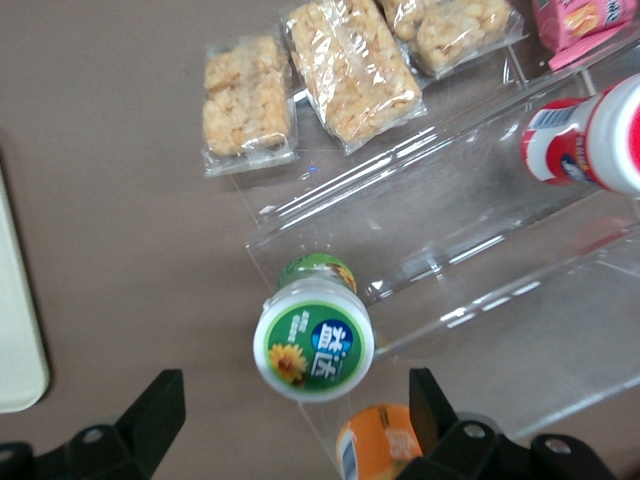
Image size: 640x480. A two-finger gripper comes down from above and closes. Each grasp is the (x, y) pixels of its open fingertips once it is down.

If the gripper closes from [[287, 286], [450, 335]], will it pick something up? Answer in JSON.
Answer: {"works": false, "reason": "finger_hits_object"}

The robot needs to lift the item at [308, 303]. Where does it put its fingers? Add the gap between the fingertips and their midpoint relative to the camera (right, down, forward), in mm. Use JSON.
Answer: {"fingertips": [[243, 316], [388, 330]], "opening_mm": 76, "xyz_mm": [-5, 44, 202]}

